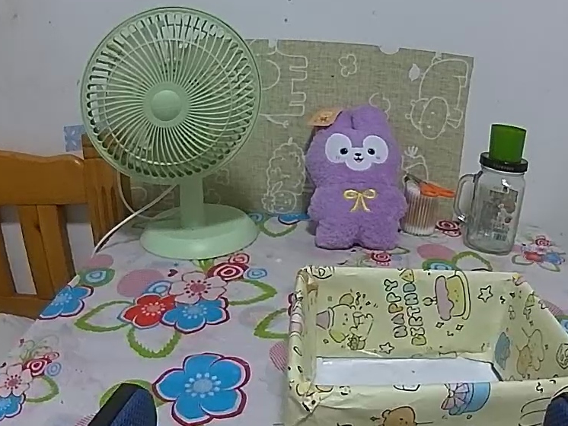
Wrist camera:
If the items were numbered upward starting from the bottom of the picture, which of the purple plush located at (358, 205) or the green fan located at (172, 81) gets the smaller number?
The purple plush

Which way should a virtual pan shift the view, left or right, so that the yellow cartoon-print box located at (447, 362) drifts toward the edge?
Left

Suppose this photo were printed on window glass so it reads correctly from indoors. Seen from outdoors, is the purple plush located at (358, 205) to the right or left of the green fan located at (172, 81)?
Left

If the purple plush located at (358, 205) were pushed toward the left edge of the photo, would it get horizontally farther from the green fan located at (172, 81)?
No

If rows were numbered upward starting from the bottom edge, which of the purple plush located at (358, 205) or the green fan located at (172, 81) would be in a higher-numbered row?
The green fan

